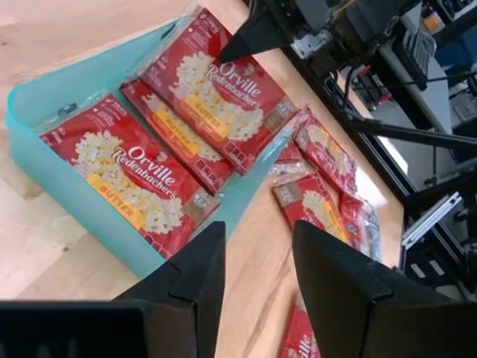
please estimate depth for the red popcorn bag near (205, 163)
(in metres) 0.353 metres
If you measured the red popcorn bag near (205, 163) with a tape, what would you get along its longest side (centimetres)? 14.5 centimetres
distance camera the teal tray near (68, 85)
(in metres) 0.257 metres
